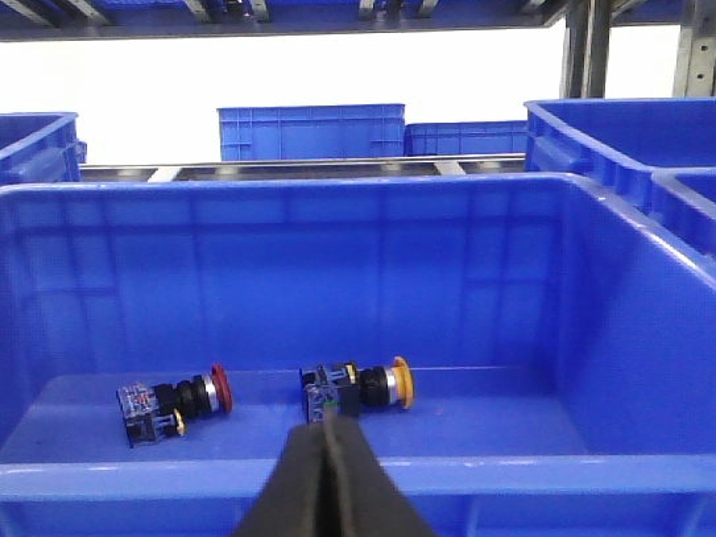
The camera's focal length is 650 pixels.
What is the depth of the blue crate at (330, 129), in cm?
151.3
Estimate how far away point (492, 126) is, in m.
1.843
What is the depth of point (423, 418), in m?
0.475
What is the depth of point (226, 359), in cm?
52.8
